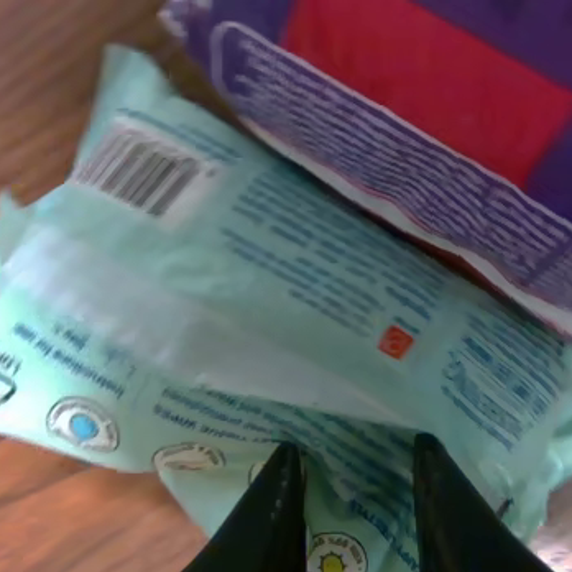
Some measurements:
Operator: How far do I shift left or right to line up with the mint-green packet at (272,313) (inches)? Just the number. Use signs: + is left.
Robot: 0.5
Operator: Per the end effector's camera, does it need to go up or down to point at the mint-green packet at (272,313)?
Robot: up
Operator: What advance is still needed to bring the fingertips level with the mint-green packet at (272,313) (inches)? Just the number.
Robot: 0.6
